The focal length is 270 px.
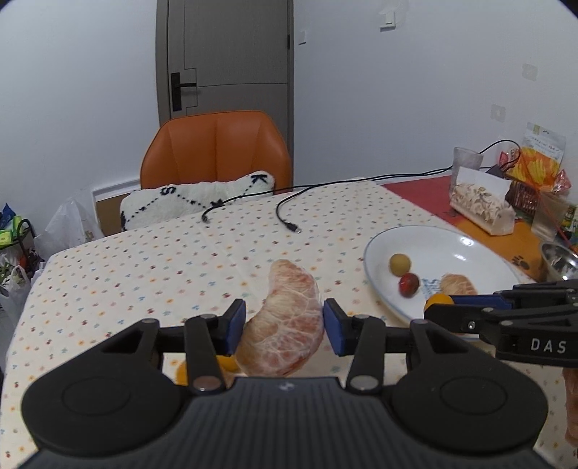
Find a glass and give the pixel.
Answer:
(466, 161)

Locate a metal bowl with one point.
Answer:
(558,258)

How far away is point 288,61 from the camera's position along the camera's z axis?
1.50m

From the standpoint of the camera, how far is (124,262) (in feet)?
1.11

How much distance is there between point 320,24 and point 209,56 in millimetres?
672

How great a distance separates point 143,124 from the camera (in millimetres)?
1294

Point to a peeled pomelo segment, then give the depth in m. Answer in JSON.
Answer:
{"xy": [285, 321], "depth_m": 0.137}

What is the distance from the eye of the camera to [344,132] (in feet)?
4.33

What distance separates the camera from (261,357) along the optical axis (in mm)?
124

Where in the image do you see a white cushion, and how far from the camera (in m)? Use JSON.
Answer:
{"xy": [197, 200], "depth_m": 0.732}

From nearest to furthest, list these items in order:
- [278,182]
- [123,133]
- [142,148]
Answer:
[278,182], [123,133], [142,148]

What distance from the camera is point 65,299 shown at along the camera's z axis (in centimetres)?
26.0

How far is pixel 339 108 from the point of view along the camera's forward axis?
4.259ft

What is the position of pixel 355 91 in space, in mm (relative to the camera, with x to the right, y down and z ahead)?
(340, -740, 1150)

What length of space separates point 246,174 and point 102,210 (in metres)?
1.05

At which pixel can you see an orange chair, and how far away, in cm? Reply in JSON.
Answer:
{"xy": [217, 148], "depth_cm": 82.3}

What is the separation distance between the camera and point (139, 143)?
1.33 meters

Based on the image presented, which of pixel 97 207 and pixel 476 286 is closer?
pixel 476 286

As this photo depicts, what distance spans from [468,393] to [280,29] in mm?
1937

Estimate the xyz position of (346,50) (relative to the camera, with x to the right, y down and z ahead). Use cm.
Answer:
(30.4, -97.0, 109.2)

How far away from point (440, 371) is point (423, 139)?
1.09m

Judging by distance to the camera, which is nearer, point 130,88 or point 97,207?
point 130,88
